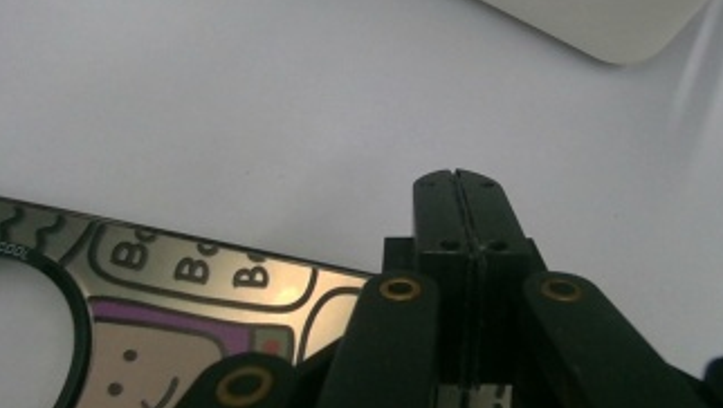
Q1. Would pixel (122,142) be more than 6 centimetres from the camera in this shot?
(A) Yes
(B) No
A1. A

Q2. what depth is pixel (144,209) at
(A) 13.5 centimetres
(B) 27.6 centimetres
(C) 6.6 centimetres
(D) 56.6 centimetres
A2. A

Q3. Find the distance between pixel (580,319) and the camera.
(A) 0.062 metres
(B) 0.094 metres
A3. A

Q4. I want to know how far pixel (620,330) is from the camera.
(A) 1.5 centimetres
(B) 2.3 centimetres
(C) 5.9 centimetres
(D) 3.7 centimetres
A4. C

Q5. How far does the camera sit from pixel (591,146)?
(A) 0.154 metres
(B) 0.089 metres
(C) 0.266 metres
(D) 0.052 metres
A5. A

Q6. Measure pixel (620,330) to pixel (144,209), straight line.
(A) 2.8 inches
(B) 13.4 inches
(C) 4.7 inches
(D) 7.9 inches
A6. C

